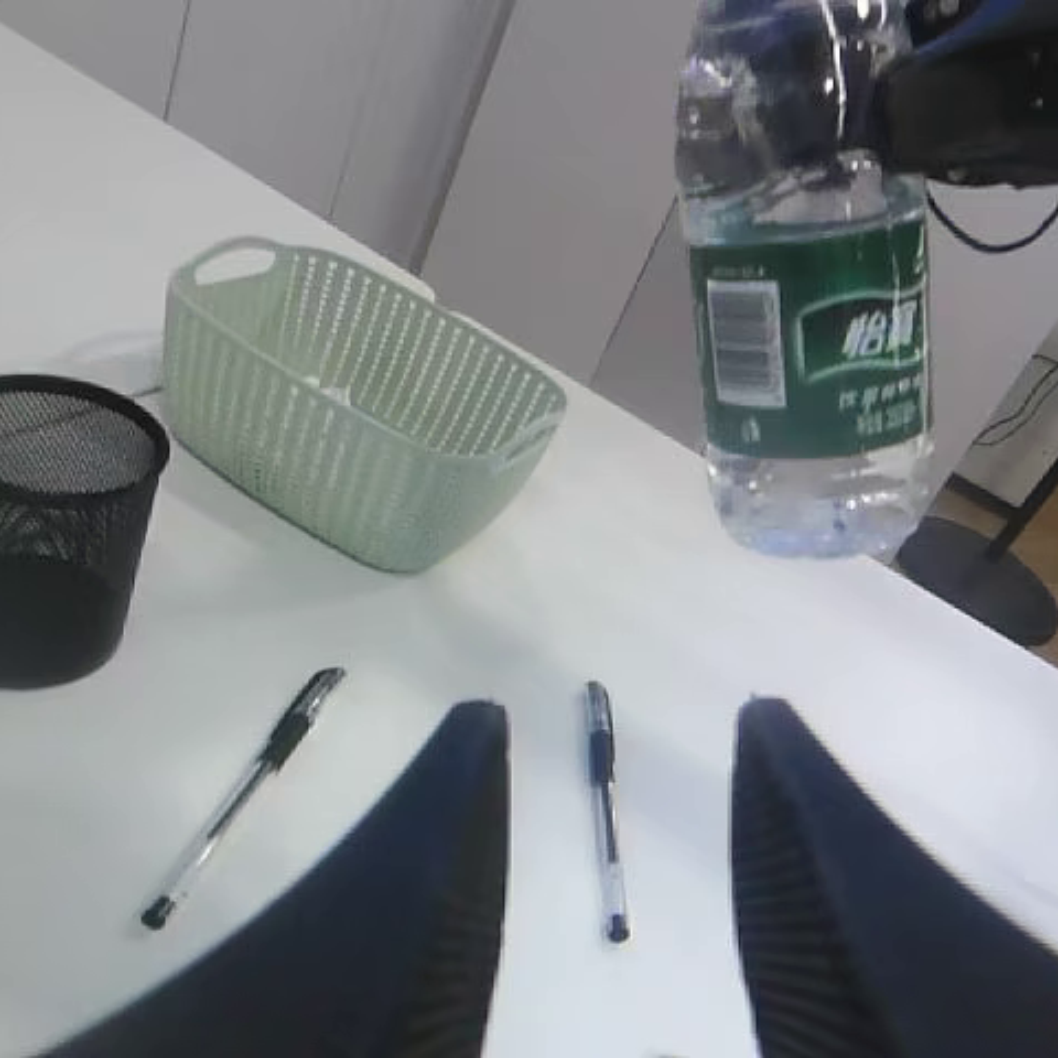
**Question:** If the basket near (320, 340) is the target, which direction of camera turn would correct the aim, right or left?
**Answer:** left

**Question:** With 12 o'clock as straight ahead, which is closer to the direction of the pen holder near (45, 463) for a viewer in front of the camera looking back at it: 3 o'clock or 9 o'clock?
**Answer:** 3 o'clock

